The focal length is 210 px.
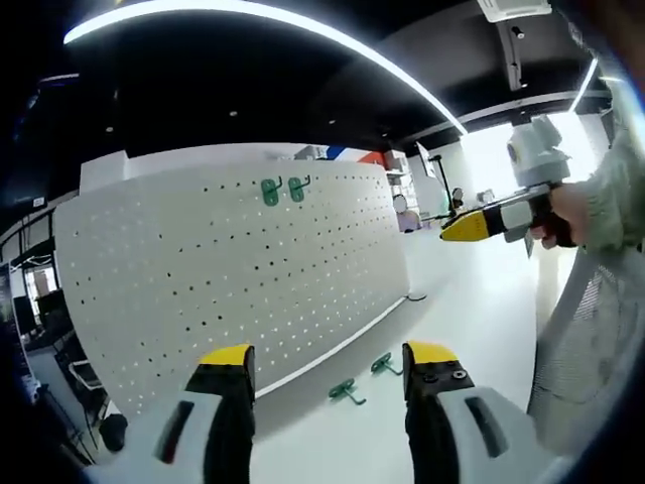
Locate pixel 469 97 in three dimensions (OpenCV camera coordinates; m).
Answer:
(2.794, -2.930, 2.695)

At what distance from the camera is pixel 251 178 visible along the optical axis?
304 mm

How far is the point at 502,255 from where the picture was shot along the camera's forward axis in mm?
597

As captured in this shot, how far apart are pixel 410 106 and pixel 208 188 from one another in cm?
411.9

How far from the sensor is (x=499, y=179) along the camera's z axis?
148.14 inches

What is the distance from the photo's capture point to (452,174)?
461.5 cm

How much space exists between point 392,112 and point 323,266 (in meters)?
3.949

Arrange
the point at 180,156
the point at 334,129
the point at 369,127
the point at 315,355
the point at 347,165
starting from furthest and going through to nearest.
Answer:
1. the point at 369,127
2. the point at 334,129
3. the point at 180,156
4. the point at 347,165
5. the point at 315,355

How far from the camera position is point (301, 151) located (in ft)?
9.973

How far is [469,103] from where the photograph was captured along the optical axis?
2924 millimetres

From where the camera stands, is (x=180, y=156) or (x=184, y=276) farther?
(x=180, y=156)

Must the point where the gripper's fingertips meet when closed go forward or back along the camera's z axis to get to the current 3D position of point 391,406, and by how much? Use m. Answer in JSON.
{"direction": "forward", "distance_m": 0.085}

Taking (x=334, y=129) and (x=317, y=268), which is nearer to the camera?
(x=317, y=268)

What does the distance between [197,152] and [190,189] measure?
111.26 inches

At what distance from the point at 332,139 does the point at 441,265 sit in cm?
356.2

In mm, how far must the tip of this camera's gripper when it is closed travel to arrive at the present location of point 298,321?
232

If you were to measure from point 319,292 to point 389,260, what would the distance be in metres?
0.225

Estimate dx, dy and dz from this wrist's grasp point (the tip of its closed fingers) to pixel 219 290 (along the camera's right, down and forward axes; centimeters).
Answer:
(-14.6, 1.0, 13.9)

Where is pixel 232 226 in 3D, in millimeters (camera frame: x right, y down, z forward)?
(-135, -29, 283)

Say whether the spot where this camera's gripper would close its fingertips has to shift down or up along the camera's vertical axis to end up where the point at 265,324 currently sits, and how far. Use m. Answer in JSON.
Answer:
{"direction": "down", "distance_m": 0.068}

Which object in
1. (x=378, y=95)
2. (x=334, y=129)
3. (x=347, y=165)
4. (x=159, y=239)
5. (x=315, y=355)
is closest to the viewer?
(x=159, y=239)

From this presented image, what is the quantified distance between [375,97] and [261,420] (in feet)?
12.020

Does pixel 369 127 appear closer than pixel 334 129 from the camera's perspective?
No

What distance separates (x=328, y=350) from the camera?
14.69 inches

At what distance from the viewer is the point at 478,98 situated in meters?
2.690

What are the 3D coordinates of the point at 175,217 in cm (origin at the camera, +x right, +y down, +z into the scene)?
(-20.1, -3.9, 23.1)

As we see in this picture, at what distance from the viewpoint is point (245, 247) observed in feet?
0.963
